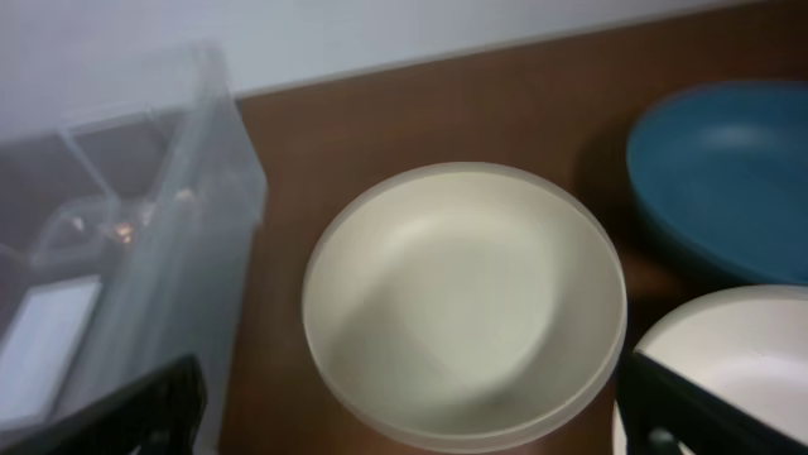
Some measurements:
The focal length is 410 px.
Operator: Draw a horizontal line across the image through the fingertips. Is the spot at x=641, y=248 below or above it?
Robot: Above
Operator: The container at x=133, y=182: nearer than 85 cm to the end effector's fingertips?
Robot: Yes
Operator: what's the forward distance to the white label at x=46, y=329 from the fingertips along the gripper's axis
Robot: Roughly 0.203 m
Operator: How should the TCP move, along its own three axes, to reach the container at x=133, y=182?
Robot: Left 0.287 m, down 0.066 m, forward 0.339 m
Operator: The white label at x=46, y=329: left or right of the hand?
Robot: Left
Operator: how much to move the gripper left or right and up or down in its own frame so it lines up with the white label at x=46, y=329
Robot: Left 0.303 m, down 0.152 m
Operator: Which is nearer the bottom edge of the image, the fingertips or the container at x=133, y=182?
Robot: The fingertips
